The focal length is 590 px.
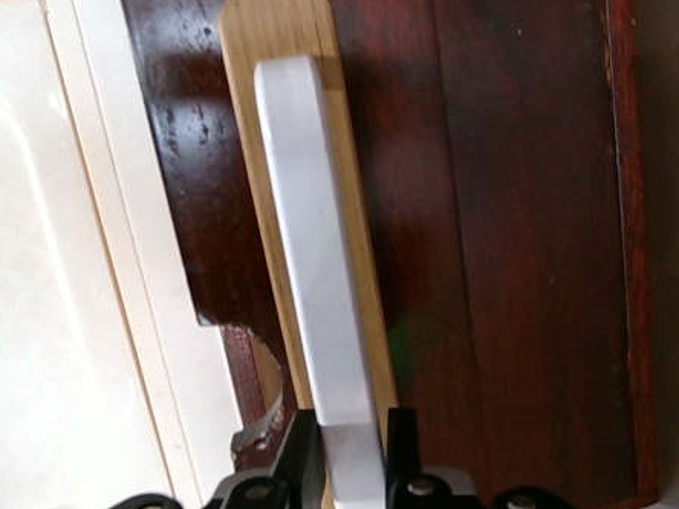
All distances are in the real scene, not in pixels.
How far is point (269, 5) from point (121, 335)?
0.19 meters

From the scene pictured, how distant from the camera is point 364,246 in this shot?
14.9 cm

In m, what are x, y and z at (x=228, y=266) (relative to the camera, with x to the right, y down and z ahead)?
(-0.031, 0.003, 0.173)

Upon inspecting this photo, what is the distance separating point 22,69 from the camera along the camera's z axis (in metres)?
0.25

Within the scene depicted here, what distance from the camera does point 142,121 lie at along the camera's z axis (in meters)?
0.26

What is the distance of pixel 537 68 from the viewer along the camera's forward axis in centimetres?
25.4

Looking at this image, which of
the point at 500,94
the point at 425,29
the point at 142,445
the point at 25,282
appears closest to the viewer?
the point at 425,29

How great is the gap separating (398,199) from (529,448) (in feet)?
0.66

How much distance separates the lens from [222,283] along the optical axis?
174mm

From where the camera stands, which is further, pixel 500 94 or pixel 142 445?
pixel 142 445

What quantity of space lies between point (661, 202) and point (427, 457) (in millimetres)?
169

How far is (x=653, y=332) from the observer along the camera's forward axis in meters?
0.29

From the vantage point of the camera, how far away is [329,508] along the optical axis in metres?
0.16

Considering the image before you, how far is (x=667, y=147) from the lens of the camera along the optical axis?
24.4 centimetres

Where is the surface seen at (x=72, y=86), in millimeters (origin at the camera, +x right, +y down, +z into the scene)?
(-112, -71, 256)

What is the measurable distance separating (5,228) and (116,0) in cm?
11.1

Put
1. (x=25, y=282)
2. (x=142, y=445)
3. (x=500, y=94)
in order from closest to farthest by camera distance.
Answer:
(x=500, y=94), (x=25, y=282), (x=142, y=445)

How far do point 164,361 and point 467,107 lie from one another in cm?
18.3

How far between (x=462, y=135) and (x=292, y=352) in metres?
0.15

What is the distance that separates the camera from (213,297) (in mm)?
174

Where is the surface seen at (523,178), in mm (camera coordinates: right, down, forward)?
(86, -35, 268)

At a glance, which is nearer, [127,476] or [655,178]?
[655,178]

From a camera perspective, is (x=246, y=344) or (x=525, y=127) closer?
(x=525, y=127)
